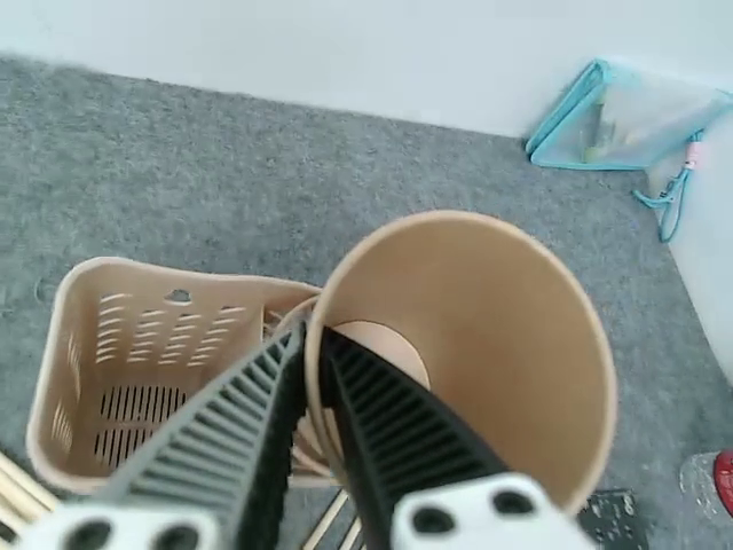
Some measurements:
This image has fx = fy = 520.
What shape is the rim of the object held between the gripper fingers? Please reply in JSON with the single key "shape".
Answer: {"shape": "round"}
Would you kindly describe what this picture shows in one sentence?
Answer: A gripper with dark ridged fingers holds a beige, cup-like container by its rim above a grey surface, with a slotted beige plastic basket to the left and a clear pouch with light blue edging near the white wall.
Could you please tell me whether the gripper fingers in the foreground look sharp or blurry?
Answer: Somewhat blurry
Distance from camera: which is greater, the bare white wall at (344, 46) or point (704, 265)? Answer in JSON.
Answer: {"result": "point (704, 265)"}
